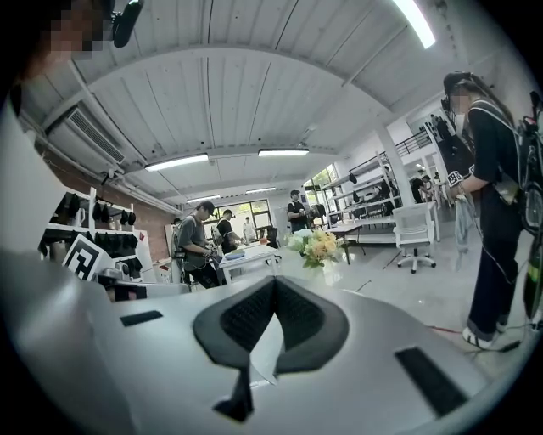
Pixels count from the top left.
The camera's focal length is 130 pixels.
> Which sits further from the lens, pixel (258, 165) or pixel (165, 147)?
pixel (258, 165)
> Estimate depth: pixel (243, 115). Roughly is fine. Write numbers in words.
one hundred seventy-five centimetres
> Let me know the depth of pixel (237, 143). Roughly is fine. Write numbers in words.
two hundred forty-two centimetres
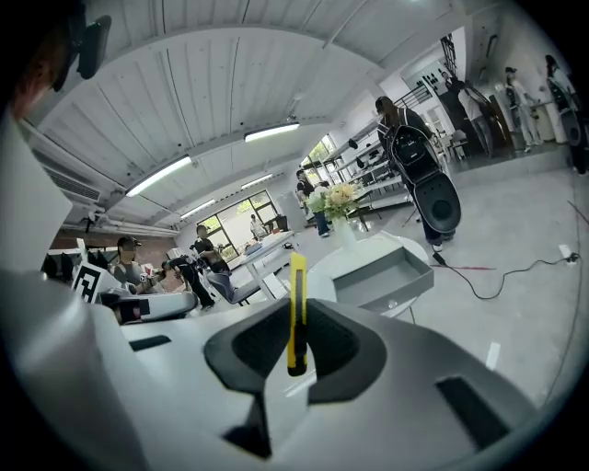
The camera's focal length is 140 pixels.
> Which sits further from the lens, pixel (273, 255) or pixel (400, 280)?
pixel (273, 255)
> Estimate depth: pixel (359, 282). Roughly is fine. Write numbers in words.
thirty-nine centimetres
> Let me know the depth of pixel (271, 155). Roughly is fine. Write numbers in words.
three hundred ninety-two centimetres
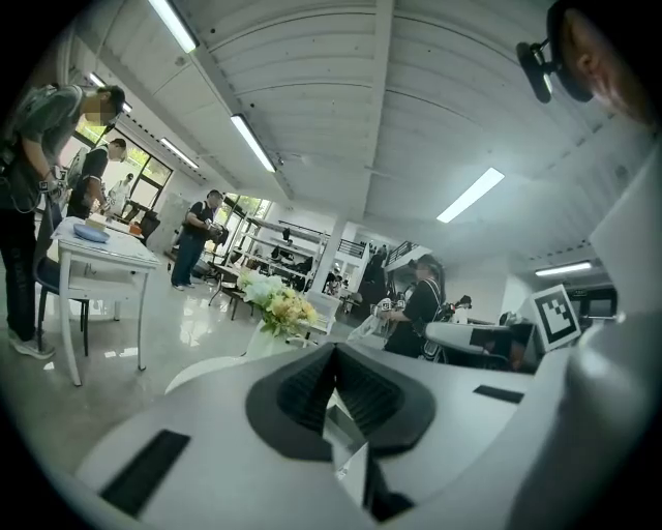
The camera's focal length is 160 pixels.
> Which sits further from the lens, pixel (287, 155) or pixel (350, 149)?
pixel (287, 155)
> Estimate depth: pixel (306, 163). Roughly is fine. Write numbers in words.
two hundred six centimetres
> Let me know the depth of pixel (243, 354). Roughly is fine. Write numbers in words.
one hundred thirty-seven centimetres
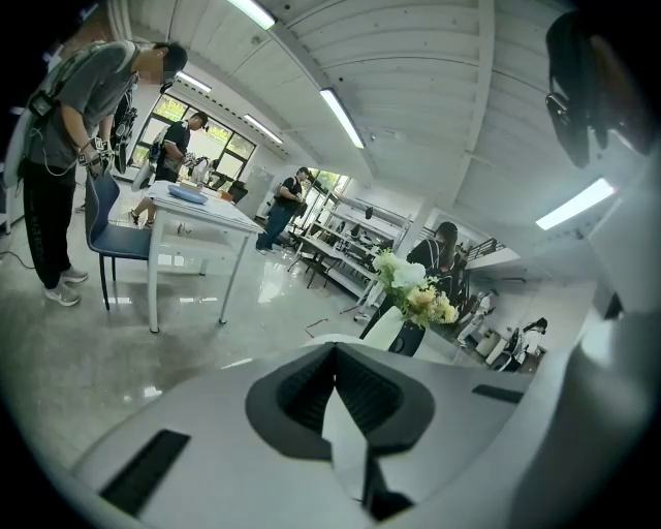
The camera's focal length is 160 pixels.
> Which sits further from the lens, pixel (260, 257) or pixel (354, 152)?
pixel (354, 152)
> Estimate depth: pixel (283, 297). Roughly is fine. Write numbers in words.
one hundred eighty-five centimetres
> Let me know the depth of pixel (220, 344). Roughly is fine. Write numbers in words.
eighty-three centimetres
